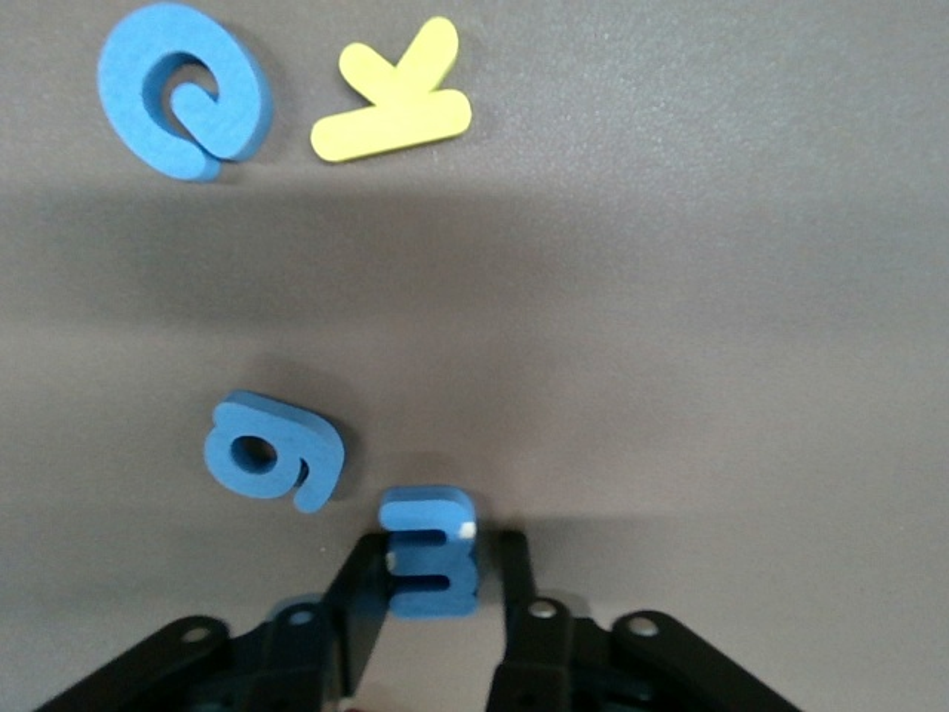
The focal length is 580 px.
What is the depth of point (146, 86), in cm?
11.5
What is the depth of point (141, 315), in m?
0.134
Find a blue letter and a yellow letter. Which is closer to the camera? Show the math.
Blue letter: at (427, 551), depth ≈ 14.6 cm
Yellow letter: at (395, 94), depth ≈ 11.5 cm
Depths: 11.5 < 14.6
Closer: yellow letter
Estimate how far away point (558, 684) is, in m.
0.088
